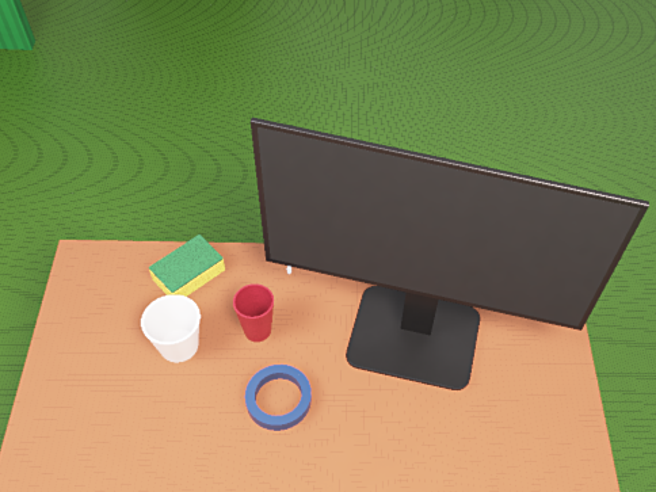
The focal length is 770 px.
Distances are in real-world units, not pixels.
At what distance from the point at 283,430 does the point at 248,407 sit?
0.224 ft

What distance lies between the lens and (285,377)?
131.5cm

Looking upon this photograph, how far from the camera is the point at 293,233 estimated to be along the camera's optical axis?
1.20 metres

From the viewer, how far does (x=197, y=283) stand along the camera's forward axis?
1.41 m

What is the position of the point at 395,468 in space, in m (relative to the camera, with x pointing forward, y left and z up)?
(1.230, -0.108, -0.355)

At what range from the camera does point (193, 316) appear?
1.33m

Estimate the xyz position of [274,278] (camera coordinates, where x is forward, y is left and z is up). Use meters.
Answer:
(1.439, 0.097, -0.060)

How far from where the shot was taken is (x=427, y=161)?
0.99 m

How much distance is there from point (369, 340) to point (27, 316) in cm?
113.0

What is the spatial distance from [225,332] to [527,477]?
56.8 cm

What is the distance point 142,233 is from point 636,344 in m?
1.42

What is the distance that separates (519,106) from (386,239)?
63.20 inches

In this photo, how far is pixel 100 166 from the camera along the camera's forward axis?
240.1 centimetres

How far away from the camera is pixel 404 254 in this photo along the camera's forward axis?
116.3cm

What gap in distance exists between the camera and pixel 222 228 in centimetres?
226.7

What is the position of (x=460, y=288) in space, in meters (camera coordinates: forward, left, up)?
(1.196, -0.208, -0.066)

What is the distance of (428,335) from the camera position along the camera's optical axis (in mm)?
1357
